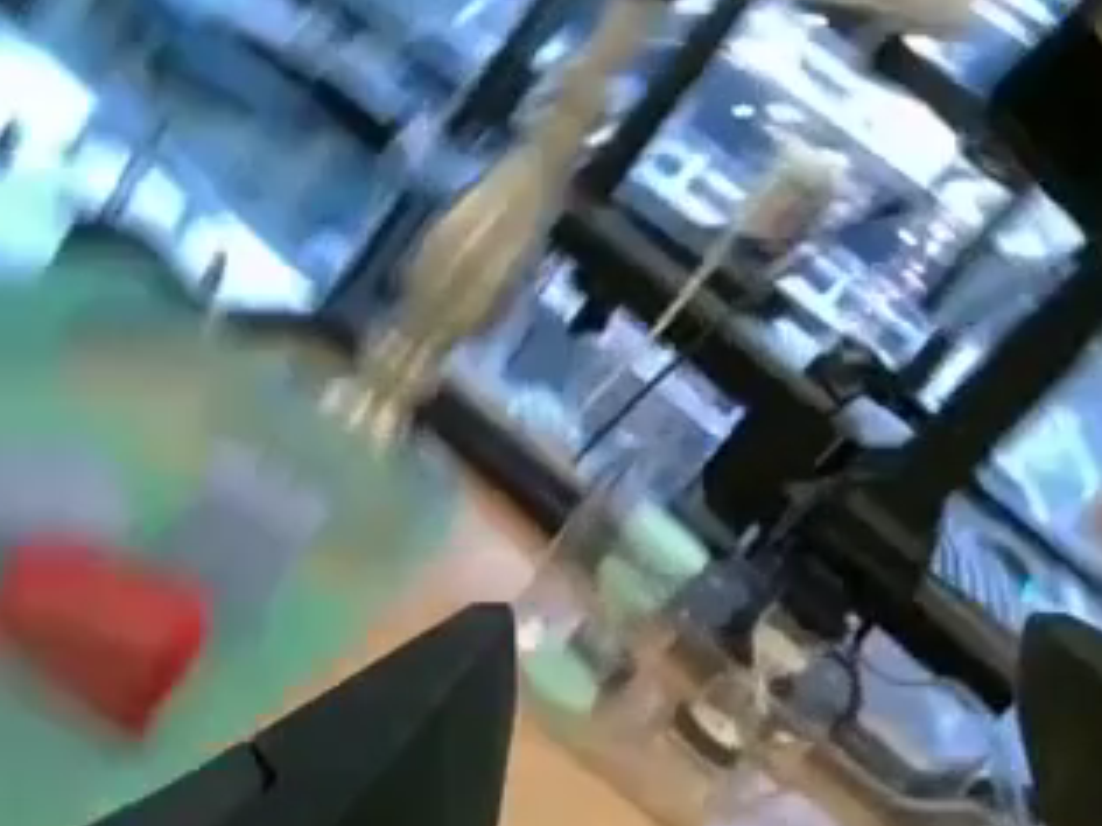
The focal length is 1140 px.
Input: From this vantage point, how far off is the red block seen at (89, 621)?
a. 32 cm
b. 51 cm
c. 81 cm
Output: a. 32 cm
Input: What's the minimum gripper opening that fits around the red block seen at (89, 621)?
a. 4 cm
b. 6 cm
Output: b. 6 cm
